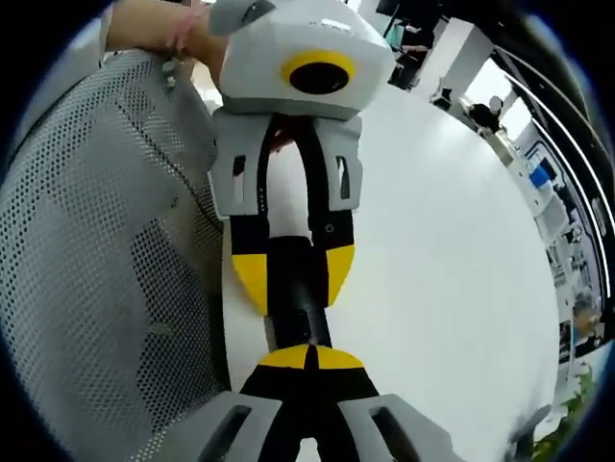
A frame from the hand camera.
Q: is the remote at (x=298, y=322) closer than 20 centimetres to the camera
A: Yes.
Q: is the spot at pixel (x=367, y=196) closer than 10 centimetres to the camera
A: No.
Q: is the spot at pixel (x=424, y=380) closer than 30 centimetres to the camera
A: Yes.
